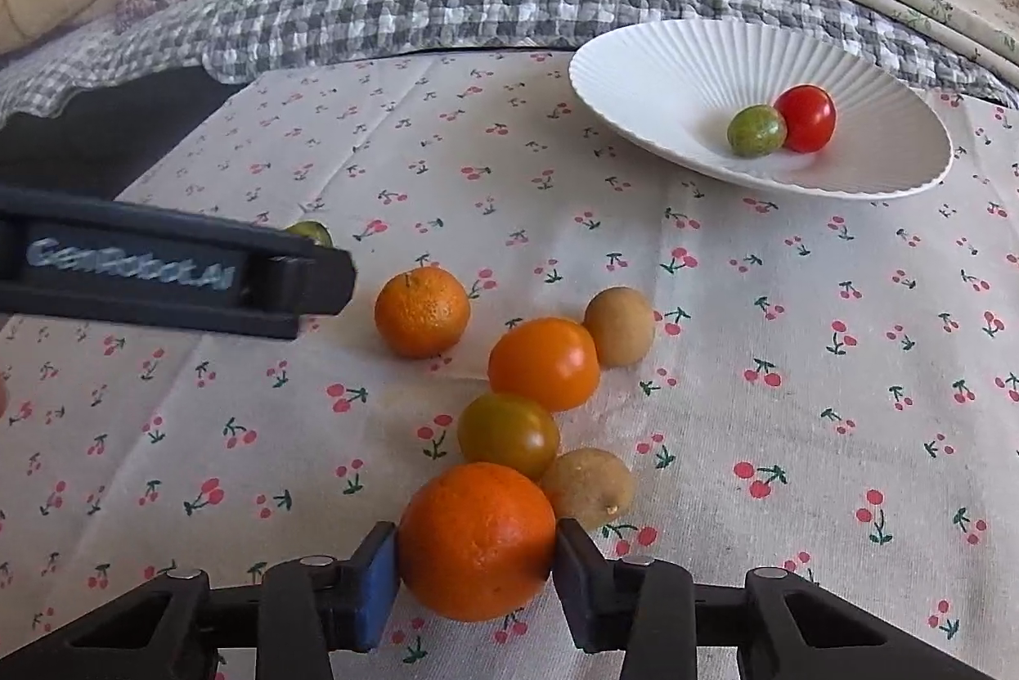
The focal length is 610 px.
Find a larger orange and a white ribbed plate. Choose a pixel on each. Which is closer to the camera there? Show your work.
Larger orange: pixel (474, 539), depth ≈ 12.1 cm
White ribbed plate: pixel (670, 85), depth ≈ 32.2 cm
Compare the depths: 12.1 < 32.2
Closer to the camera: larger orange
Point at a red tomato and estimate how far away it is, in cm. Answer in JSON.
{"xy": [805, 107], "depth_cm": 26.8}
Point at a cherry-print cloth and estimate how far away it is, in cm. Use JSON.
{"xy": [878, 399], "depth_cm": 19.2}
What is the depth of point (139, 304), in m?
0.097
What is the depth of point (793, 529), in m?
0.169
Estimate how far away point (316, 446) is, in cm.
22.2
